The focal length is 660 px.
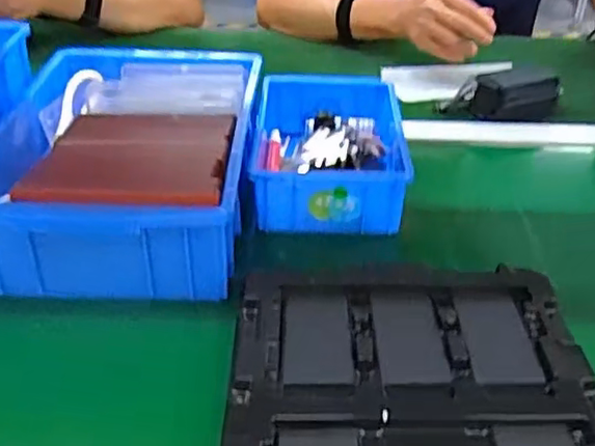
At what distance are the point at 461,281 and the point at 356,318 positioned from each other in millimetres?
88

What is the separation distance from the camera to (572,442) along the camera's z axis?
0.357 m

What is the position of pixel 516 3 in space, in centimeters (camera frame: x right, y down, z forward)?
(33.1, -33.2, 99.0)

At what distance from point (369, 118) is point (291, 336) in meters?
0.323

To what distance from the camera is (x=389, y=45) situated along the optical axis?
916 mm

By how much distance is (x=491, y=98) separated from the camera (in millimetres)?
727

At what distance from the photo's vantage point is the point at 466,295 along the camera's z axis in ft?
1.519

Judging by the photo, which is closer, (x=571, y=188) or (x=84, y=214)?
(x=84, y=214)

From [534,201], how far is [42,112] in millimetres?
694

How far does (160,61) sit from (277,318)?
0.335 m

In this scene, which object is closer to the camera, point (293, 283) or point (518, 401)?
point (518, 401)

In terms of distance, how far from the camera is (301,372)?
1.319 ft

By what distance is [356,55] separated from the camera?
0.931 metres

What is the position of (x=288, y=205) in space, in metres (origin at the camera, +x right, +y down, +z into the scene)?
(-0.008, -0.014, 0.550)

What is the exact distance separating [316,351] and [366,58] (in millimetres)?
607

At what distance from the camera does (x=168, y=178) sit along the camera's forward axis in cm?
55.1

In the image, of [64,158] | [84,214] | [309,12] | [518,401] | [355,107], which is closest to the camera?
[518,401]

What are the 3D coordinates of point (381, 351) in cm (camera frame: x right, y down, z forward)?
(5.3, 8.1, 41.7)

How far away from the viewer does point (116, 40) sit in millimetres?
921

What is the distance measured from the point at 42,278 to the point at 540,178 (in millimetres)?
729

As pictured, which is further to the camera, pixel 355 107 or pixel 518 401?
pixel 355 107

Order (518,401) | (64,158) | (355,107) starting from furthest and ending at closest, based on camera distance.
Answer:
(355,107)
(64,158)
(518,401)

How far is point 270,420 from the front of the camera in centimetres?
36.9
